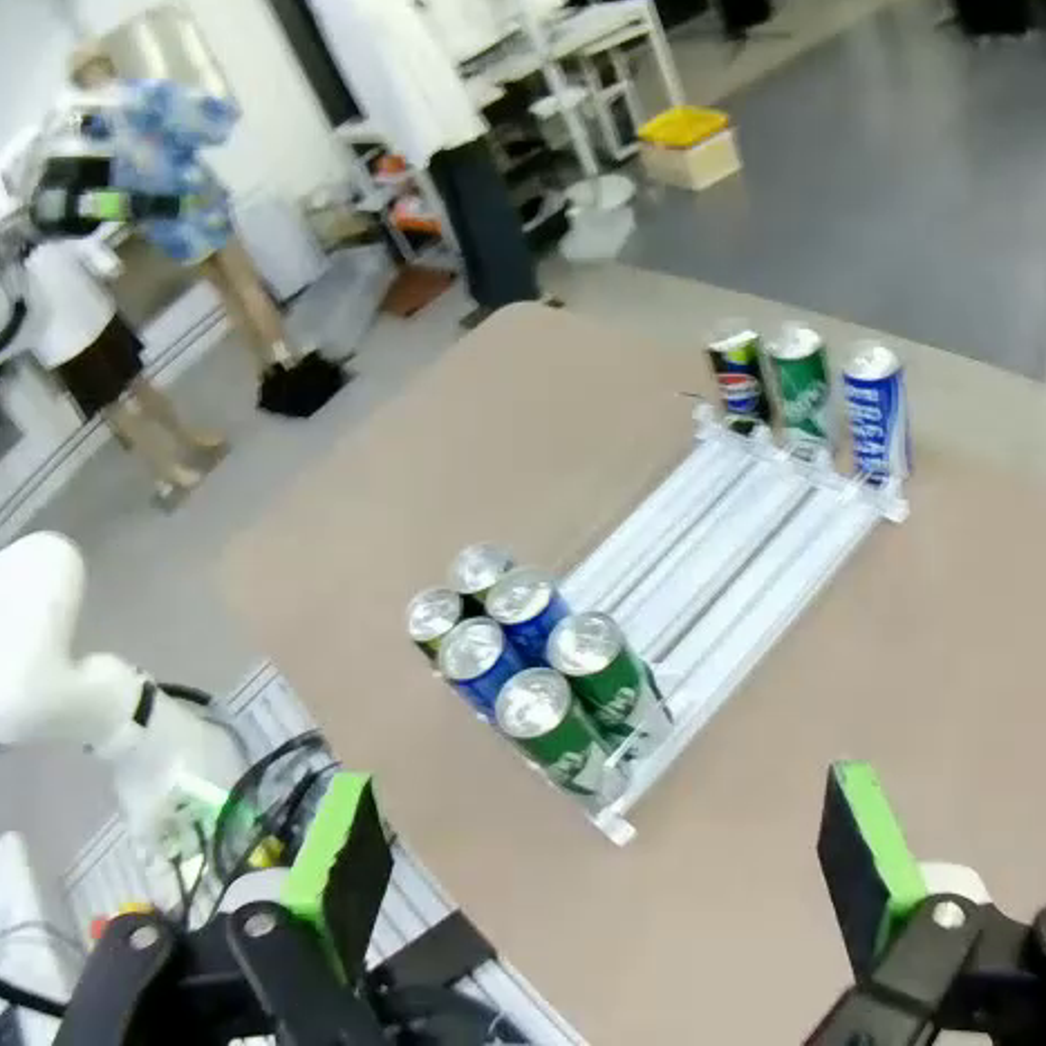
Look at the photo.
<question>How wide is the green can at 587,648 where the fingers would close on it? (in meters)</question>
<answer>0.047 meters</answer>
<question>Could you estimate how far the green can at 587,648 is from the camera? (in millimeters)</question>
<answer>I'd say 534 millimeters.</answer>
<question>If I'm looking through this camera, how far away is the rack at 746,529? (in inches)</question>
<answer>Looks like 28.9 inches.</answer>
